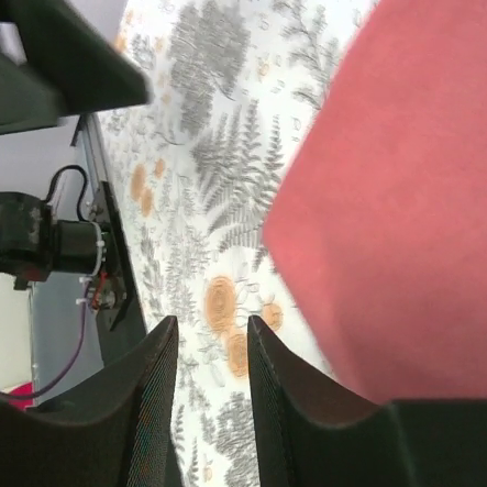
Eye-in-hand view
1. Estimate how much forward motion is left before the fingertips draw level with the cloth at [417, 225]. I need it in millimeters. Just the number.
29
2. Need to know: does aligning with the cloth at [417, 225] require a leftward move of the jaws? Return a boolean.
False
